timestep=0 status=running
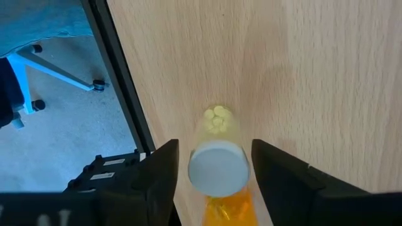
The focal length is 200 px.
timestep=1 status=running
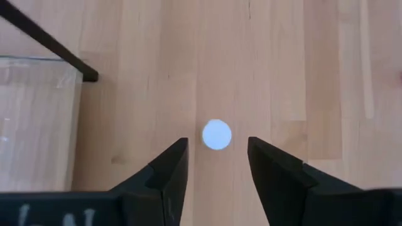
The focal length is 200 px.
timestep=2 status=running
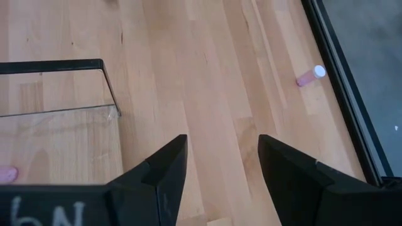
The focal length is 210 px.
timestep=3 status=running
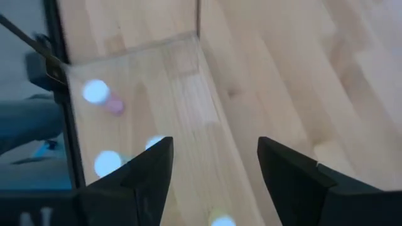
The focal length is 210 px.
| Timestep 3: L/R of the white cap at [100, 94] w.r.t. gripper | left |
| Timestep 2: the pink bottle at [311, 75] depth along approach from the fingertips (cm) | 34.4 |
